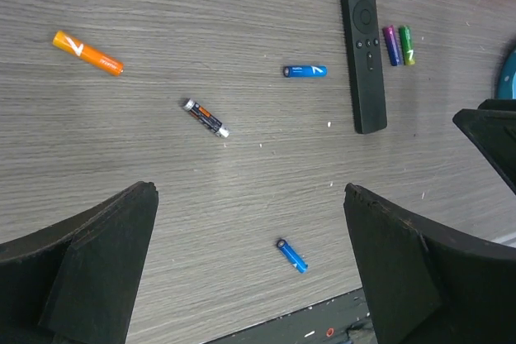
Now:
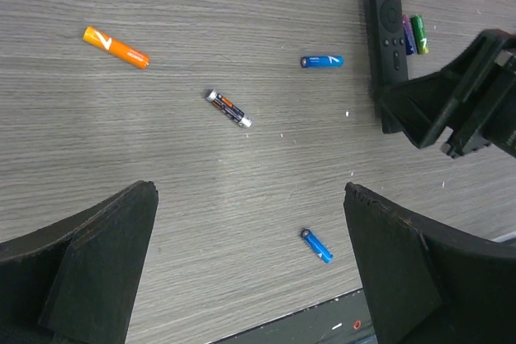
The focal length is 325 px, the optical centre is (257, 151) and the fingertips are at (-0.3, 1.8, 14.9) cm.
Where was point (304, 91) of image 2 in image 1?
[285, 101]
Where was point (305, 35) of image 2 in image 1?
[288, 44]
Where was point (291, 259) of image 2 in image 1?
[265, 268]
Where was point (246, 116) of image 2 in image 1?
[224, 126]
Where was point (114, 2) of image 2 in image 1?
[87, 6]
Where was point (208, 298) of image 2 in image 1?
[179, 308]
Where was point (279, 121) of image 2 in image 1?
[258, 131]
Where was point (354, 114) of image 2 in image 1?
[337, 124]
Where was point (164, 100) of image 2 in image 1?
[139, 108]
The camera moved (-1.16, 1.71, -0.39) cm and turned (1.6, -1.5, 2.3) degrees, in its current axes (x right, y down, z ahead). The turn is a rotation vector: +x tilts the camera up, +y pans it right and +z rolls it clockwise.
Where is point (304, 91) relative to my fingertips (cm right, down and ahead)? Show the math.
Match in image 1: (285, 101)
Lens distortion: small
Without the rotation = (285, 101) rotated by (-1.6, 1.5, -2.3) degrees = (292, 109)
Disparity in y = 109 - 91 = 18 px
Pixels from centre = 109 - 151 = -42 px
Depth = (focal length * move down - pixels from centre * move ahead) / disparity = (325 * 1.71 - (-42) * (-0.39)) / 18 = (555.75 - 16.38) / 18 = 539.37 / 18 = 30.0 cm
Right of the camera = (x - centre x) * depth / focal length = (304 - 257) * 30.0 / 325 = 4.3 cm
Down from the camera = (y - centre y) * depth / focal length = (91 - 151) * 30.0 / 325 = -5.5 cm
From the fingertips = (right, down, depth) - fingertips = (4.3, -5.5, 30.0) - (-0.3, 1.8, 14.9) = (4.6, -7.3, 15.1) cm
Would closing now pinch that exact spot? no
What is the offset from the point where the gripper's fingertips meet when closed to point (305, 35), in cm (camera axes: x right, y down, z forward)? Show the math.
Match in image 1: (288, 44)
Lens distortion: small
Without the rotation = (288, 44) rotated by (-1.6, 1.5, -2.3) degrees = (292, 52)
Disparity in y = 52 - 35 = 17 px
Pixels from centre = 52 - 151 = -99 px
Depth = (focal length * move down - pixels from centre * move ahead) / disparity = (325 * 1.71 - (-99) * (-0.39)) / 17 = (555.75 - 38.61) / 17 = 517.14 / 17 = 30.4 cm
Right of the camera = (x - centre x) * depth / focal length = (305 - 257) * 30.4 / 325 = 4.5 cm
Down from the camera = (y - centre y) * depth / focal length = (35 - 151) * 30.4 / 325 = -10.9 cm
From the fingertips = (right, down, depth) - fingertips = (4.5, -10.9, 30.4) - (-0.3, 1.8, 14.9) = (4.8, -12.7, 15.5) cm
Would closing now pinch that exact spot? no
